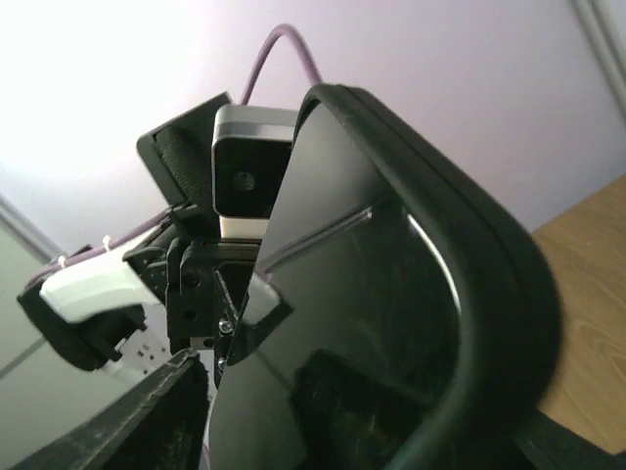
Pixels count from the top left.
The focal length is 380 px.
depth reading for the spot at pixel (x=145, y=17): 24 inches
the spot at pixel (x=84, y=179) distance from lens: 28 inches
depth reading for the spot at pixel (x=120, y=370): 18 inches
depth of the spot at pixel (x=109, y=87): 26 inches
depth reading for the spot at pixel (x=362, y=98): 3 inches
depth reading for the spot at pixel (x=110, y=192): 28 inches
